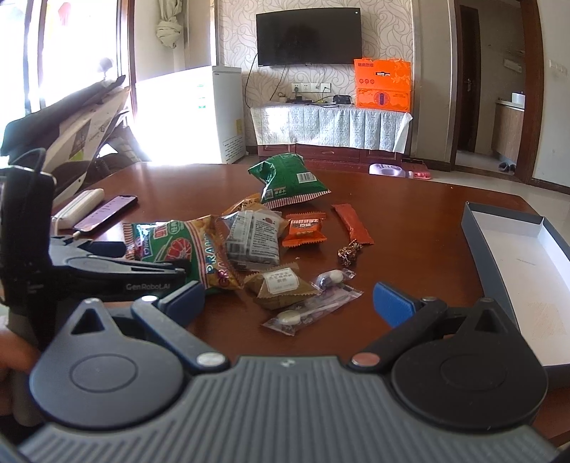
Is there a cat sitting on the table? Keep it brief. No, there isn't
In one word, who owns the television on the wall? Unknown
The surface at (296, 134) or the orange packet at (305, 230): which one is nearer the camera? The orange packet at (305, 230).
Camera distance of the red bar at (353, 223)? Roughly 0.37m.
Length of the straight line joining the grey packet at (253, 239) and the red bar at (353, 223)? Roughly 0.15m.
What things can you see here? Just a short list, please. Snack packets, a brown table, a white bin, a wall-mounted TV, a black gripper
